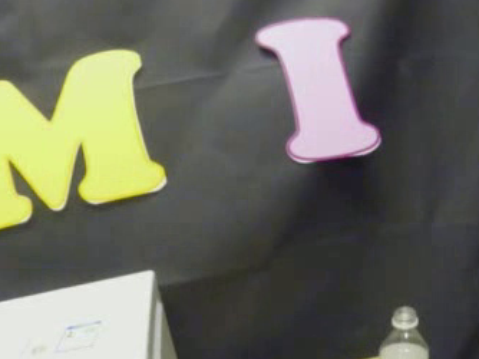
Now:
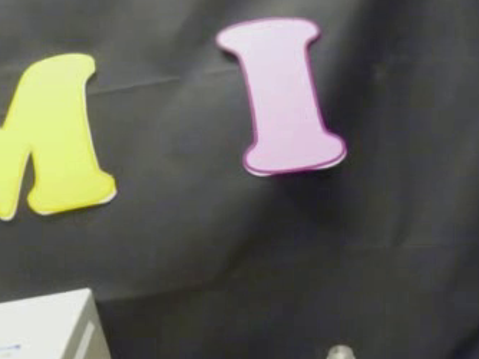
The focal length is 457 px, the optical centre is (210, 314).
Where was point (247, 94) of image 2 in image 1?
[287, 87]
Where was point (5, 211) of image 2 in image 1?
[55, 202]
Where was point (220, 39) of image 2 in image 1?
[259, 37]
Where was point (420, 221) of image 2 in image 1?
[447, 203]
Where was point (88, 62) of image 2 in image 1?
[134, 58]
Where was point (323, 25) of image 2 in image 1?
[352, 24]
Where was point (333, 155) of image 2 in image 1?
[369, 143]
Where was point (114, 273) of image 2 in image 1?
[163, 260]
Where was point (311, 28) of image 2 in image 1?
[342, 27]
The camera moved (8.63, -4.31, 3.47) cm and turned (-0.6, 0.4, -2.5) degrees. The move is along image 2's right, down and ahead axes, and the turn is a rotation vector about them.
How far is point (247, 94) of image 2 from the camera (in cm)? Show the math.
In image 1: (287, 87)
Lens distortion: too large to triangulate
Estimated depth ~ 65.1 cm
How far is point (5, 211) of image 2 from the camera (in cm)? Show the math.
In image 1: (55, 202)
Lens distortion: too large to triangulate
Estimated depth ~ 72.6 cm
